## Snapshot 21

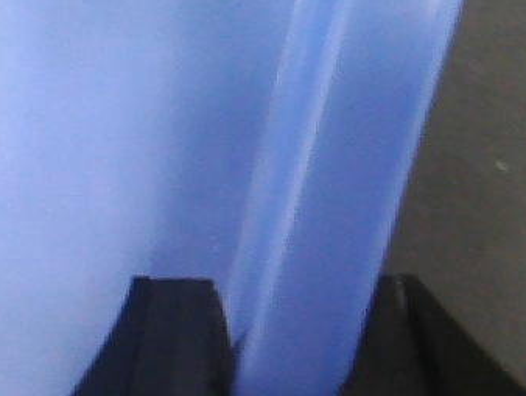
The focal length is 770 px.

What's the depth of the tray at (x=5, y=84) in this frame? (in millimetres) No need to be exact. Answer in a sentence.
Its depth is about 153 mm.
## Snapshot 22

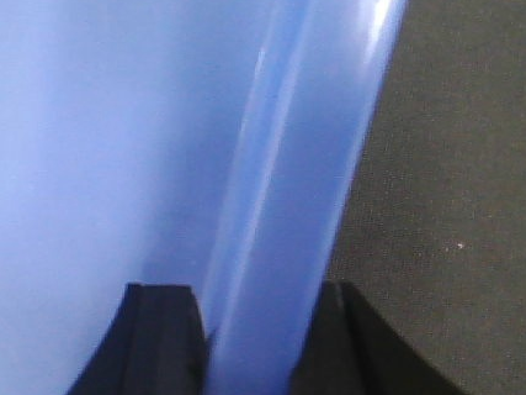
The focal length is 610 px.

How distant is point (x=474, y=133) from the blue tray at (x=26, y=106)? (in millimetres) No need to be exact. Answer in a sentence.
It's about 290 mm.
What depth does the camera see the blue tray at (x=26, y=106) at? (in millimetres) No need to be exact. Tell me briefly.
148 mm from the camera.
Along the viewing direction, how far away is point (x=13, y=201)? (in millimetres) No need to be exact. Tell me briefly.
152 mm.
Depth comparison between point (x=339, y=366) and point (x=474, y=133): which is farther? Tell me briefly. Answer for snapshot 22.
point (x=474, y=133)
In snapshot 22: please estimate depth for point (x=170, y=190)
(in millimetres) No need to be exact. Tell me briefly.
Estimated at 152 mm.
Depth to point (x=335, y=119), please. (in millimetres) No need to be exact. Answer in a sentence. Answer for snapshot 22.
Point (x=335, y=119) sits about 94 mm away.
